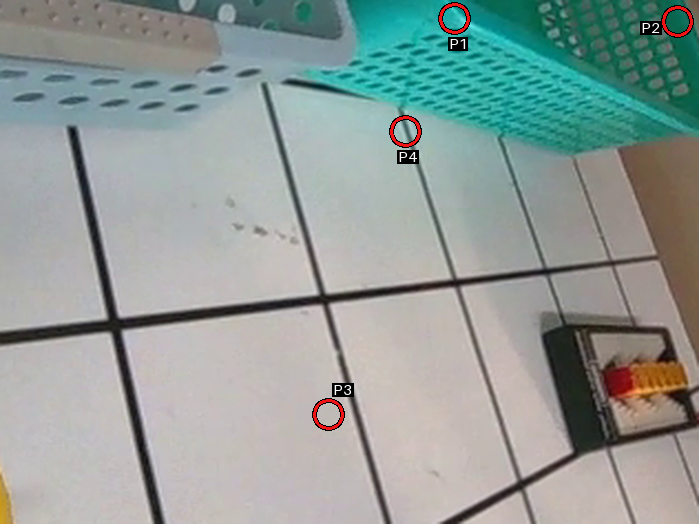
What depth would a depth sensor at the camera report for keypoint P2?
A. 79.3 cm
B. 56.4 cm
B.
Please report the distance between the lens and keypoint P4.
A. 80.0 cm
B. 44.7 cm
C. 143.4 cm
B.
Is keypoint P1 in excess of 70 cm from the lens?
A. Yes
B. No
B.
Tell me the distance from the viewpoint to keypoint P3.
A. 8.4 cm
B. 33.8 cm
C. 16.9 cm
B.
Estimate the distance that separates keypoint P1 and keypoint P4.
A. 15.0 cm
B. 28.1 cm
A.
